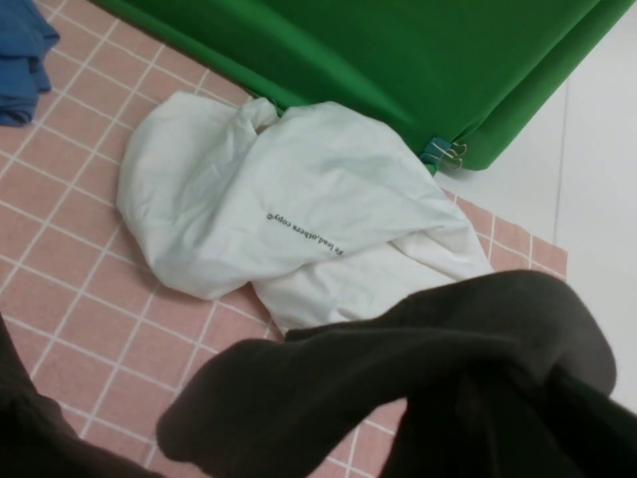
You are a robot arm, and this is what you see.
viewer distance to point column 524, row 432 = 86mm
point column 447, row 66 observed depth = 527mm
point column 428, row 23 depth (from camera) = 501mm
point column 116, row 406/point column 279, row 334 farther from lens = Point column 279, row 334
